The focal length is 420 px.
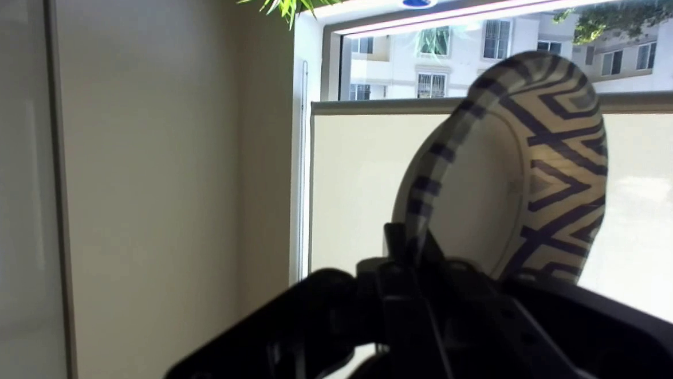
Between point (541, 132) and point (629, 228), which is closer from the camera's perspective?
point (541, 132)

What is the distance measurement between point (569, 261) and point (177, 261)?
93.7cm

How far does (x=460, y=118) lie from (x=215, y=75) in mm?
952

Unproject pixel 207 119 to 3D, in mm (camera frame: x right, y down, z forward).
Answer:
(-309, -168, 1004)

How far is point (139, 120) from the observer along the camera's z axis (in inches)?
35.62

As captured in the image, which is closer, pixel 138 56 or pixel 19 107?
pixel 19 107

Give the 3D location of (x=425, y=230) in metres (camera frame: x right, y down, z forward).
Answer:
(0.031, 0.014, 0.145)

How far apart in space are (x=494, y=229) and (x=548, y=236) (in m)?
0.026

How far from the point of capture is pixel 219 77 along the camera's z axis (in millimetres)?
1009

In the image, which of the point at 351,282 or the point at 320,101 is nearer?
the point at 351,282

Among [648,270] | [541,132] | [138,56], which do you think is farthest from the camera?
[138,56]

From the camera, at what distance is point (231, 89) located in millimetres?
1034

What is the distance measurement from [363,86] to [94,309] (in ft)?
2.543

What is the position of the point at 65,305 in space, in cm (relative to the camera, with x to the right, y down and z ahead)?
(-55.9, 23.9, 86.3)

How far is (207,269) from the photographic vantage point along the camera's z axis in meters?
1.048

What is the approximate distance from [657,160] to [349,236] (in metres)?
0.573

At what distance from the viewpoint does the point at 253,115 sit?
1.026 metres

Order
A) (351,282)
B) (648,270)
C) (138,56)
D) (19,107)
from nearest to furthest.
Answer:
(351,282) → (648,270) → (19,107) → (138,56)

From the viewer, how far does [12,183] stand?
78.3 cm

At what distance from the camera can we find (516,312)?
0.314 feet

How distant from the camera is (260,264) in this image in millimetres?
1059

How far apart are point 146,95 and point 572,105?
2.971 ft

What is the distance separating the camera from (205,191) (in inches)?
40.14
